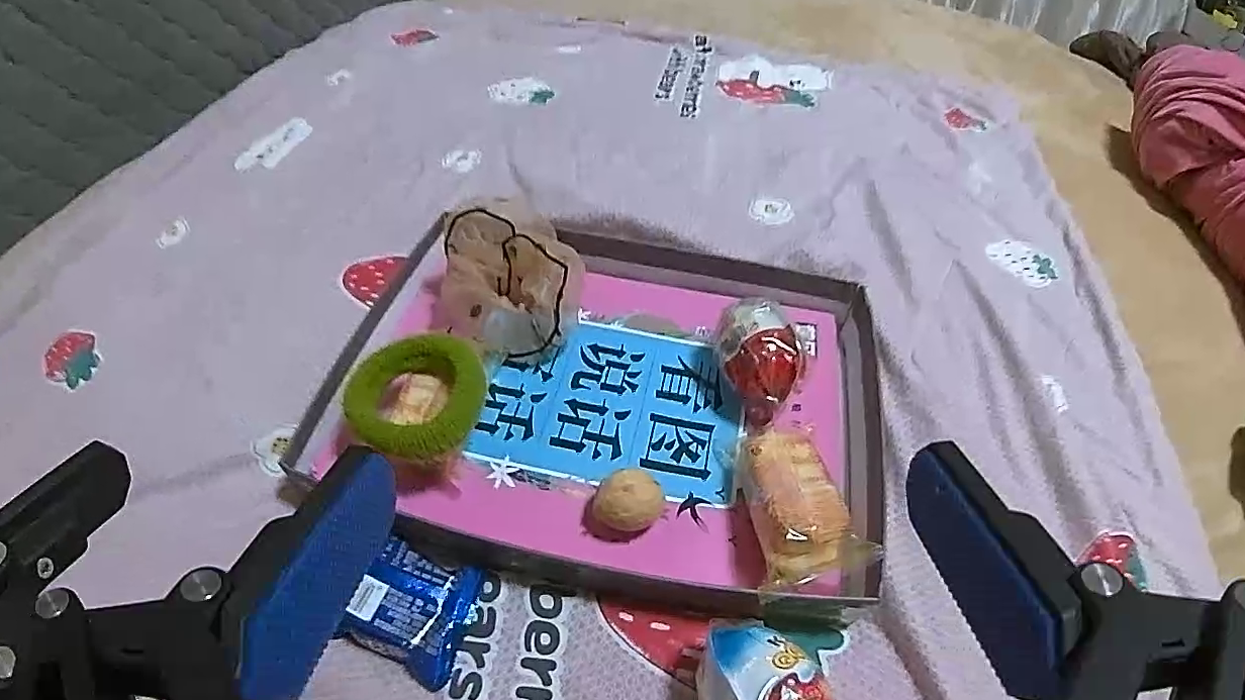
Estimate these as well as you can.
(1) which one is shorter in length in real life, the small round cookie seen at (625, 502) or the beige scrunchie seen at (508, 270)? Answer in JSON.
Solution: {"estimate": "small round cookie"}
(2) Measured against the red foil egg seen at (763, 364), does the beige scrunchie seen at (508, 270) sit left or right in the frame? Answer in JSON.
Solution: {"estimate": "left"}
(3) Toward the small round cookie seen at (625, 502), does the beige scrunchie seen at (508, 270) need to move up or down in the image? Answer in JSON.
Solution: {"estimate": "down"}
(4) Considering only width, is the red foil egg seen at (763, 364) narrow enough to pass between fingers opened to 2 cm? Answer in JSON.
Solution: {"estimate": false}
(5) Judging by the photo, is the wrapped biscuit pack seen at (799, 507) more to the left or more to the right than the beige scrunchie seen at (508, 270)? Answer in JSON.
Solution: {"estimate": "right"}
(6) With respect to the beige scrunchie seen at (508, 270), is the shallow tray seen at (866, 373) on the right or the left as seen in the photo? Answer in JSON.
Solution: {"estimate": "right"}
